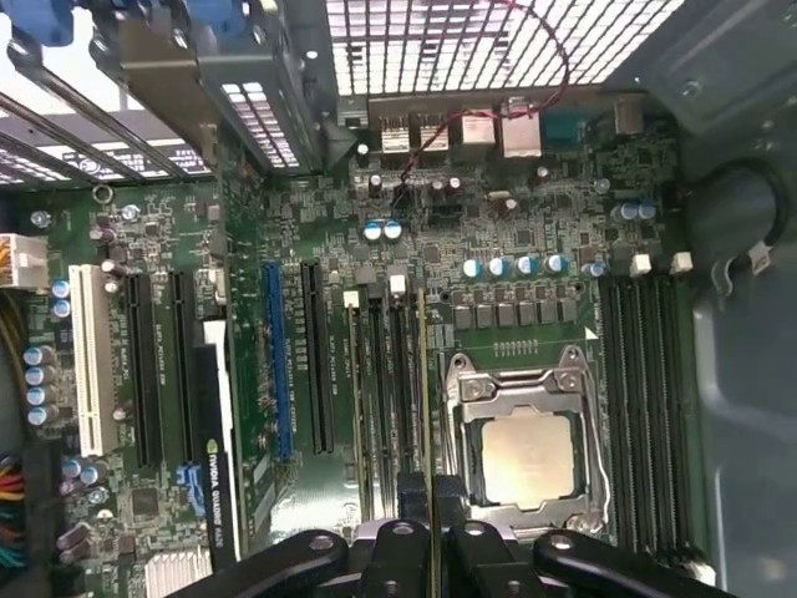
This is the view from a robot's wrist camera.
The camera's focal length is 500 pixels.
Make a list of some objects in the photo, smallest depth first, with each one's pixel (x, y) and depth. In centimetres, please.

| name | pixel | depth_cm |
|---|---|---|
| red wire | [562, 89] | 20.7 |
| green motherboard | [283, 353] | 23.0 |

